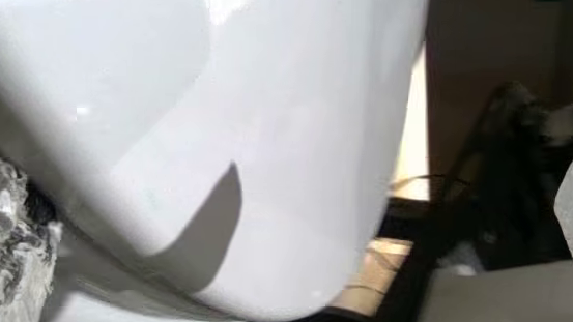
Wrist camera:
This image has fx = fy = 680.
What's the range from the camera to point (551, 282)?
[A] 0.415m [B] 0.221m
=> [A] 0.415m
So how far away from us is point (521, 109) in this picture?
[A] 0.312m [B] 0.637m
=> [B] 0.637m
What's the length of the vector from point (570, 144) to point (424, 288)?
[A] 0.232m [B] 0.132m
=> [A] 0.232m
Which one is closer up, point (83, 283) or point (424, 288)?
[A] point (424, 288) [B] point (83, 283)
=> [B] point (83, 283)
